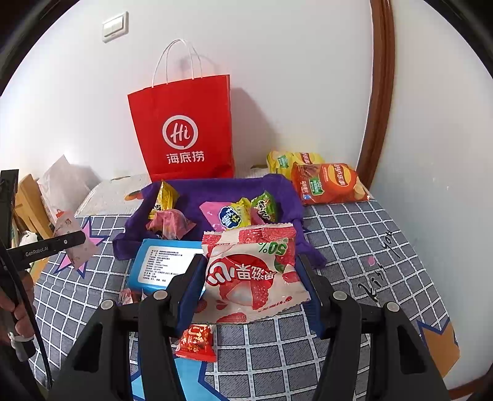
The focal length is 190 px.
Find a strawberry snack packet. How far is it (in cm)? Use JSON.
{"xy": [252, 280], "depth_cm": 9.6}
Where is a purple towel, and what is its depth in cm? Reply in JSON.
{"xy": [194, 192], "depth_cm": 43.8}
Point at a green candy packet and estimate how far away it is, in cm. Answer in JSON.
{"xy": [264, 204], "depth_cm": 35.7}
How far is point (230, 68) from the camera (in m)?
0.394
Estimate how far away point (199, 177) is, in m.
0.458
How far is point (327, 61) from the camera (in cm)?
38.6
